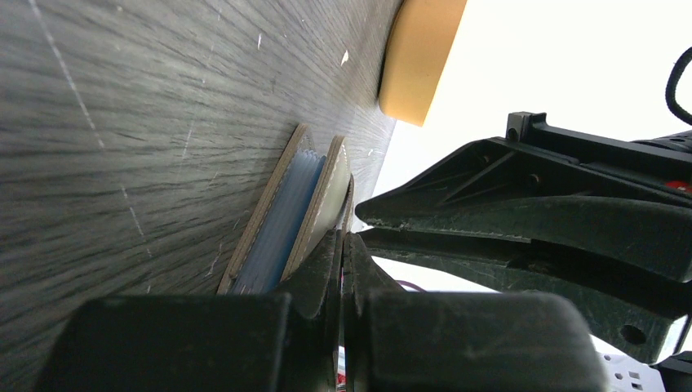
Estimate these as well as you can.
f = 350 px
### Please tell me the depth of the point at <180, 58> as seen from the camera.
Roughly 5.7 centimetres.

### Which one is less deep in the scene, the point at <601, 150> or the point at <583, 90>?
The point at <601, 150>.

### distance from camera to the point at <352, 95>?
Roughly 19.9 centimetres.

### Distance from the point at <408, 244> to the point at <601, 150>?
Roughly 9.1 centimetres.

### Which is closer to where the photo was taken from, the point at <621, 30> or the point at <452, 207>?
The point at <452, 207>.

